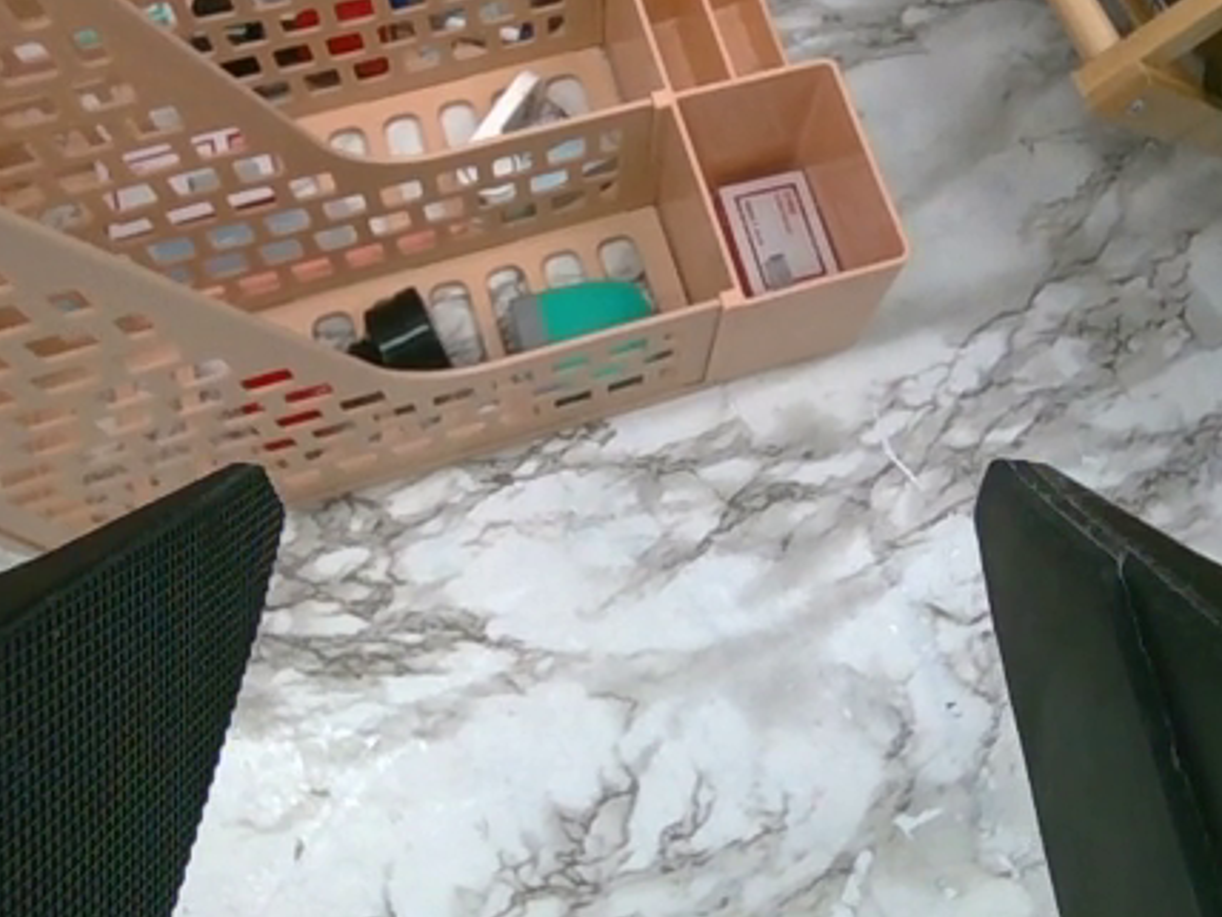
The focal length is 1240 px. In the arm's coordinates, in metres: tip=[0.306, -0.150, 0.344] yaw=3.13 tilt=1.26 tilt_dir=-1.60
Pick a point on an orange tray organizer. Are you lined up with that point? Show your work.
Orange tray organizer: pixel (178, 407)
Going straight down, the gripper lands at: (591, 724)
Gap right in the picture ≈ -0.122 m
Gap up in the picture ≈ 0.075 m
Picture right, in the arm's axes = (cos(yaw), sin(yaw)) = (cos(3.13), sin(3.13)) = (-1.000, 0.012)
Picture up, in the arm's axes = (-sin(yaw), cos(yaw)) = (-0.012, -1.000)
Move = gap right · picture right + gap up · picture up = -0.122 · (-1.000, 0.012) + 0.075 · (-0.012, -1.000) = (0.121, -0.076) m
Target = tip + move = (0.306, -0.150) + (0.121, -0.076) = (0.427, -0.226) m
Length of the move = √(0.121² + (-0.076)²) = 0.143 m
Lined up (within 0.02 m)? 0.143 ≥ 0.02, so no
